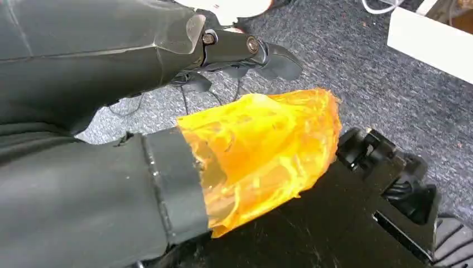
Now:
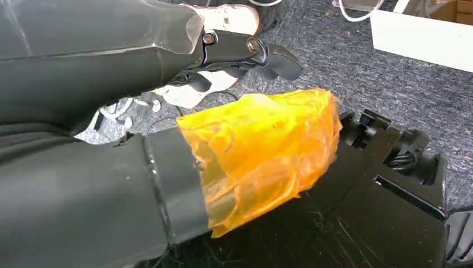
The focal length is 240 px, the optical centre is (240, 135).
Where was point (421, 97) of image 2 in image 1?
[423, 104]
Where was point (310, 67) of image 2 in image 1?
[318, 54]
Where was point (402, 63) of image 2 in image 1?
[413, 66]
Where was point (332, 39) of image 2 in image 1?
[346, 28]
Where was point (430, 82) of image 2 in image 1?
[435, 90]
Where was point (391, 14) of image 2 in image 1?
[413, 15]
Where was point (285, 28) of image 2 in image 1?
[299, 7]
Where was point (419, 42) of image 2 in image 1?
[435, 48]
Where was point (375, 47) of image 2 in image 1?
[388, 45]
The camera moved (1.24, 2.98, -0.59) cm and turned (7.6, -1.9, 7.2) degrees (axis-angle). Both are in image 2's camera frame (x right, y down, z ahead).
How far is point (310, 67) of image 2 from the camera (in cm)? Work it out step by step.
In image 1: (318, 54)
Lens distortion: small
Corrected for the turn = (318, 54) rotated by (-7.6, 1.9, -7.2) degrees = (315, 78)
Disparity in y = 78 - 67 = 11 px
Pixels from centre = 78 - 135 = -57 px
Depth = (focal length × move down - pixels from centre × move ahead) / disparity = (240 × 2.98 - (-57) × (-0.59)) / 11 = (715.2 - 33.63) / 11 = 681.57 / 11 = 62.0 cm
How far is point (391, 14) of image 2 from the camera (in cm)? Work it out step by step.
In image 1: (413, 15)
Lens distortion: small
Corrected for the turn = (413, 15) rotated by (-7.6, 1.9, -7.2) degrees = (400, 30)
Disparity in y = 30 - 14 = 16 px
Pixels from centre = 30 - 135 = -105 px
Depth = (focal length × move down - pixels from centre × move ahead) / disparity = (240 × 2.98 - (-105) × (-0.59)) / 16 = (715.2 - 61.95) / 16 = 653.25 / 16 = 40.8 cm
